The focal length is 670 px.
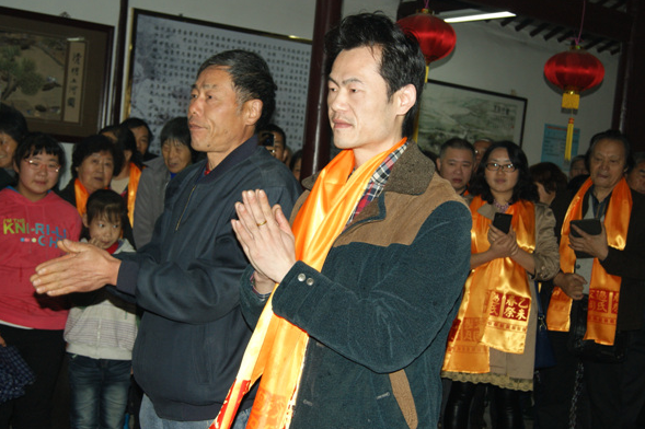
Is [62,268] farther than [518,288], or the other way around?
[518,288]

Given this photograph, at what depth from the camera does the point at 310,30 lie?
19.6 ft

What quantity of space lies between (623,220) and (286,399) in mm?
2614

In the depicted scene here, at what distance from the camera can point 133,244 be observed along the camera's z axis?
3.04 meters

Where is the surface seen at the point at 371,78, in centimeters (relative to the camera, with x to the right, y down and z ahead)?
(10, -27, 132)

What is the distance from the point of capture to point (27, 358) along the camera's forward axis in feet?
8.77

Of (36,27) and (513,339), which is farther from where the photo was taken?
(36,27)

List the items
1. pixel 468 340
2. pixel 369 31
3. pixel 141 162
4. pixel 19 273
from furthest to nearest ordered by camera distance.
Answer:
pixel 141 162 > pixel 468 340 > pixel 19 273 > pixel 369 31

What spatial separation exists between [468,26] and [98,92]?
4109 mm

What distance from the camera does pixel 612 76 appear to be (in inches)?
340

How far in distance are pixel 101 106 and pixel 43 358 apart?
2.71 metres

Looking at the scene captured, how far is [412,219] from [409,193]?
62 mm

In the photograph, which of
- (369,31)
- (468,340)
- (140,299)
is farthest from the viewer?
(468,340)

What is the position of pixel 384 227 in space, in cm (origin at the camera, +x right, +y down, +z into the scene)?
(11, 2, 123)

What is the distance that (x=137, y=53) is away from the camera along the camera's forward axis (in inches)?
201

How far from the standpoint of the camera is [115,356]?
9.01 ft

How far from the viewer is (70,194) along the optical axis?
11.0ft

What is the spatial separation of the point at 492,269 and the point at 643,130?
2857mm

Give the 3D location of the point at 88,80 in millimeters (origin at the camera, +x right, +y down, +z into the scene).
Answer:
(-1724, -987, 4929)

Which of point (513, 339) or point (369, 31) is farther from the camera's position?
point (513, 339)

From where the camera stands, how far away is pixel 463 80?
718 cm

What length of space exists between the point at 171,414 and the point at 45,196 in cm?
149

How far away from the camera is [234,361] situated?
1.67 meters
